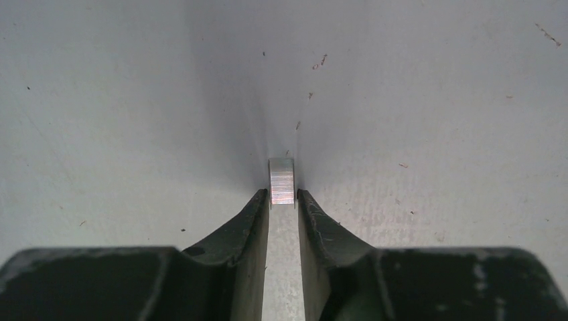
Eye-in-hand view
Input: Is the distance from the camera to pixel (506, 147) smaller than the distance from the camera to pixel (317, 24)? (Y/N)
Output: N
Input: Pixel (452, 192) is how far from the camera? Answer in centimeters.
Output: 15.1
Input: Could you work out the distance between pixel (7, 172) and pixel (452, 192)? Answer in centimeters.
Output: 23.3
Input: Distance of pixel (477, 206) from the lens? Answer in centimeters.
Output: 15.4
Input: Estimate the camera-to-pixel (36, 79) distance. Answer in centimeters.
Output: 13.0
